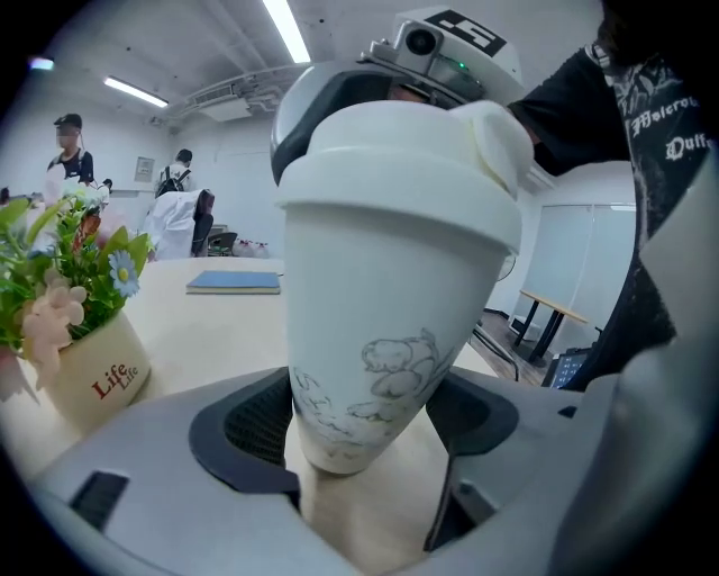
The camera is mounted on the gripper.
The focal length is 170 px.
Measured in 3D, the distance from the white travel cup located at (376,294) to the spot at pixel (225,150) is 448.2 centimetres.
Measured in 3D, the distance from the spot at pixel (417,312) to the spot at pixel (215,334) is 29.1 centimetres.
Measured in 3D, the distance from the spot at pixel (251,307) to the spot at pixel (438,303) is 35.0 centimetres.
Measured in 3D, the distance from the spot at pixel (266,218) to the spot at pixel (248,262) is 271.6 centimetres.
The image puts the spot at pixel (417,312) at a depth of 3.3 centimetres.
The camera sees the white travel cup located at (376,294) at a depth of 3.3 centimetres.
